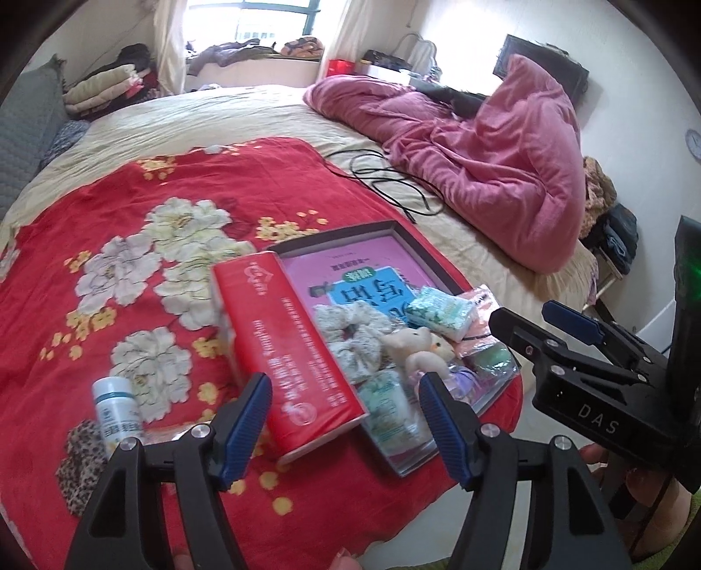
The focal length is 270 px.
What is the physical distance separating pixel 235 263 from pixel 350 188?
0.380 m

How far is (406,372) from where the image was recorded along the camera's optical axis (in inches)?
9.01

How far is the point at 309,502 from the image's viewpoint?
0.191 metres

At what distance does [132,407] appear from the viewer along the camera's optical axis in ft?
0.588

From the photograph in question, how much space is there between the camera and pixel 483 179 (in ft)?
1.679

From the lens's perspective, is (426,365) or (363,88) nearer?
(426,365)

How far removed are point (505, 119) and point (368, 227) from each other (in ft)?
1.598

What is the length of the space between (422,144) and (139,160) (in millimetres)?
712

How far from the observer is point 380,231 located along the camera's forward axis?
1.402 ft

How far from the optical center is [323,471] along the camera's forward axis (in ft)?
0.709

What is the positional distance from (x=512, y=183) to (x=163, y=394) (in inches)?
26.87

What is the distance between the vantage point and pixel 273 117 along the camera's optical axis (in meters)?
0.776

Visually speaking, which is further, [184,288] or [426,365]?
[184,288]

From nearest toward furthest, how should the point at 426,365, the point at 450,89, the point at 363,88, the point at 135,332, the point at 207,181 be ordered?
the point at 426,365 → the point at 135,332 → the point at 207,181 → the point at 450,89 → the point at 363,88

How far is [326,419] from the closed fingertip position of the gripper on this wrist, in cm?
6.4

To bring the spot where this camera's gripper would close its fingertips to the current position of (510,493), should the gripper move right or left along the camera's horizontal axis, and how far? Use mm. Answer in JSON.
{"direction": "right", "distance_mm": 42}

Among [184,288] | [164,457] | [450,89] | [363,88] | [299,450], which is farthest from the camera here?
[363,88]

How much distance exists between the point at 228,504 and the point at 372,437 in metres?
0.148

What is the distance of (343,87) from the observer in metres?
0.758

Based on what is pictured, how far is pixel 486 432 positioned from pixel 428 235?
471 millimetres

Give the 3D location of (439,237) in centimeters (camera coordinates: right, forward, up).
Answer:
(17.9, 49.5, 13.4)

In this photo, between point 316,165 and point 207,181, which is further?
point 316,165

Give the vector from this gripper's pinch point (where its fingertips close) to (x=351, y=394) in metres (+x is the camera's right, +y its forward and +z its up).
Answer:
(0.003, 0.064, -0.031)

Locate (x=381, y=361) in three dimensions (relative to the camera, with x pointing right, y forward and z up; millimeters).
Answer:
(33, 259, -55)

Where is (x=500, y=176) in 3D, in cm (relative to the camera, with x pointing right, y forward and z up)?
(33.5, 47.1, 28.5)

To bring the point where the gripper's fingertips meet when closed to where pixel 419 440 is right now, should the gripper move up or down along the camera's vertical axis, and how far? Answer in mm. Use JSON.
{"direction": "down", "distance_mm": 80}

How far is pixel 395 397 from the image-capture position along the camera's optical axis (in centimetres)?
22.8
